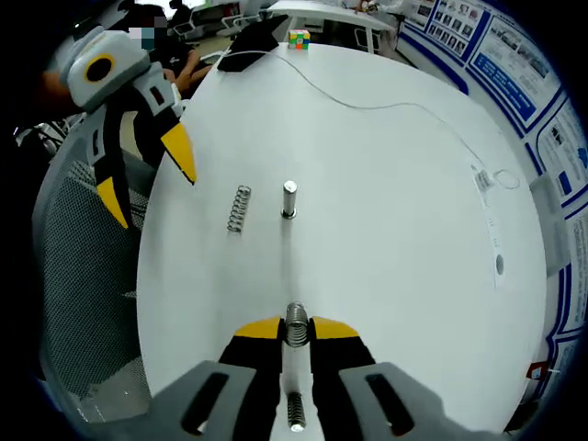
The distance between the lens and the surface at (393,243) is 21.0 cm.
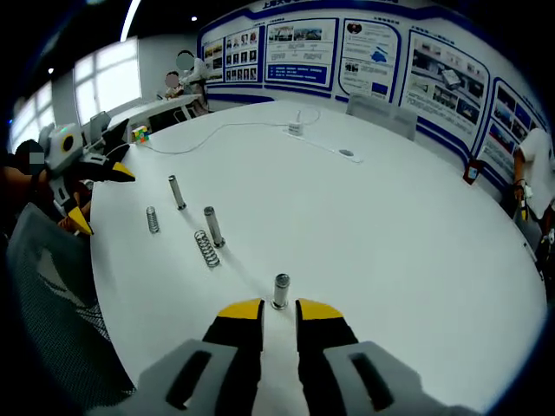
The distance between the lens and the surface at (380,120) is 81.9 cm.
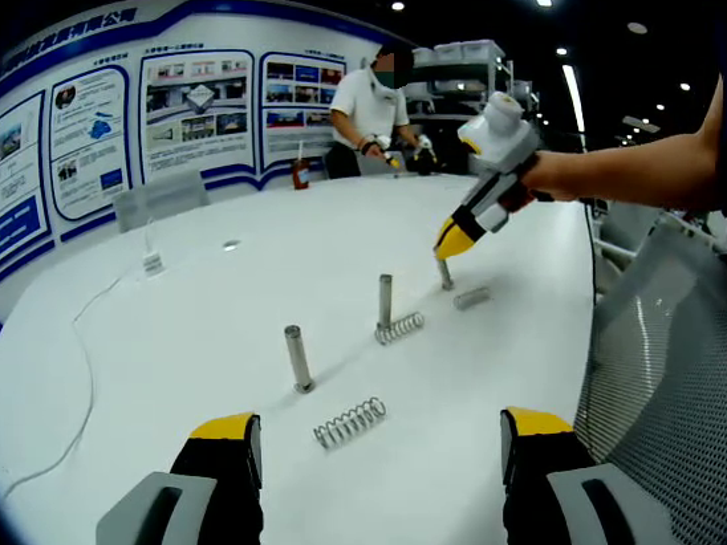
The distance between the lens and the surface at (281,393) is 20.4 cm.
